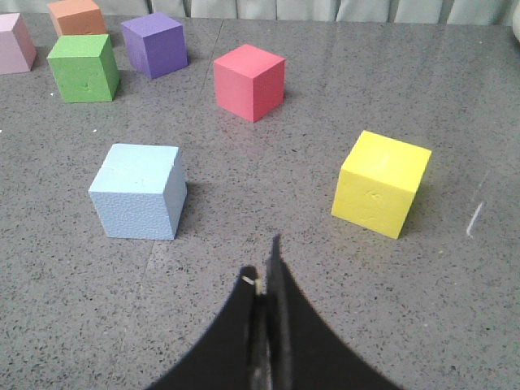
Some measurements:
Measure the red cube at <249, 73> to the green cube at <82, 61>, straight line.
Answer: Around 0.199 m.
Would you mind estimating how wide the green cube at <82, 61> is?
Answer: Maybe 0.079 m.
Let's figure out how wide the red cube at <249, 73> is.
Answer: It measures about 0.083 m.
